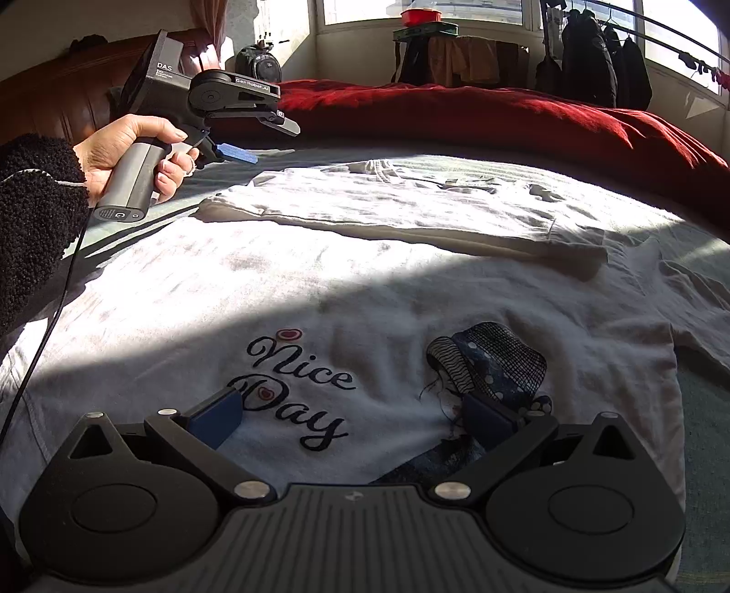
Need depth of the white T-shirt at pixel (x=365, y=283) from the camera. In cm, please. A rough figure will do. Leave out the unit.
21
what depth is the spot at (x=443, y=243) at
In cm, please. A rough figure will do. Leave out the unit.
24
please estimate depth for the spot at (x=374, y=222)
In cm, please. A rough figure will do. Leave out the unit.
28
need distance the spot at (x=330, y=67) to the white T-shirt at pixel (x=365, y=283)
In cm, please. A rough figure will do. Leave out the unit.
268
Is the spot at (x=231, y=66) further away from the camera than the spot at (x=330, y=67)? Write 1 for yes and 0 for no.
0
When you look at this picture and think about how far things are from the camera, which would you say is nearer, the spot at (x=474, y=110) or the spot at (x=574, y=293)?
spot at (x=574, y=293)
what depth is the spot at (x=456, y=330) at
In cm, please. A rough figure will do. Leave out the unit.
17
Give me the direct distance from the spot at (x=574, y=293) to the spot at (x=456, y=330). In cm, please. A rough figure will do. Leave out the unit.
10
